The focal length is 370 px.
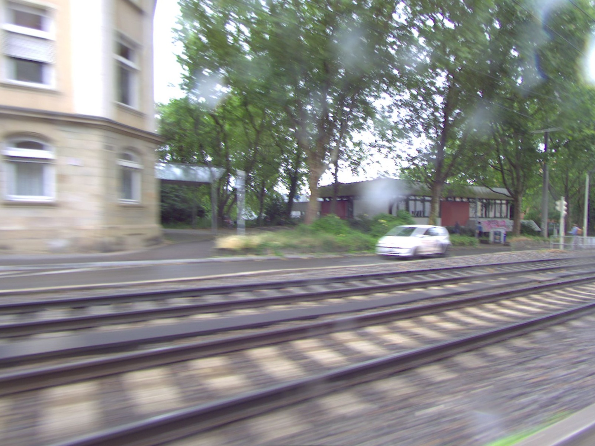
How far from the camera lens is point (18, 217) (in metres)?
12.8

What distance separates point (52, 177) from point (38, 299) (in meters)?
8.03

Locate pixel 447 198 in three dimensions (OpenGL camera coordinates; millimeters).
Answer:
(16070, 2500, -38517)

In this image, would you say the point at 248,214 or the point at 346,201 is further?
the point at 248,214

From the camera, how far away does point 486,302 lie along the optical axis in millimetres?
7658

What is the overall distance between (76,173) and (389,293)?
1181 centimetres

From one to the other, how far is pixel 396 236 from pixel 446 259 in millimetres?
2757

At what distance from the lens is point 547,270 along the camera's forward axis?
502 inches

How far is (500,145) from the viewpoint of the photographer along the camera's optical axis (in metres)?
29.7

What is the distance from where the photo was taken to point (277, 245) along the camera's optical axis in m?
16.0

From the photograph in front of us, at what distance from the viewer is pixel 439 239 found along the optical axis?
16.6 metres

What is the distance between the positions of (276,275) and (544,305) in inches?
243

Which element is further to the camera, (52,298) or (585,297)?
(585,297)

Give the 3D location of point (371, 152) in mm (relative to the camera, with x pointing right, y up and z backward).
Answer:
(7213, 6580, -35375)

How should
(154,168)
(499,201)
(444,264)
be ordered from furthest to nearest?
(499,201) > (154,168) > (444,264)

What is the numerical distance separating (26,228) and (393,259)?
1369 centimetres

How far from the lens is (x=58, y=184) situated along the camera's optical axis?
13.3m

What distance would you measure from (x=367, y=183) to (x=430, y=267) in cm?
2365

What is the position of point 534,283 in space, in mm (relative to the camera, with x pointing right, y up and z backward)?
(6570, -1607, -9865)

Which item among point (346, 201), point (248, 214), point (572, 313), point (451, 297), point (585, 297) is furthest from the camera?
point (248, 214)

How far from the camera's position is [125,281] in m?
8.92

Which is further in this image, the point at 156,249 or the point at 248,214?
the point at 248,214

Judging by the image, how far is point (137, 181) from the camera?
52.3 ft
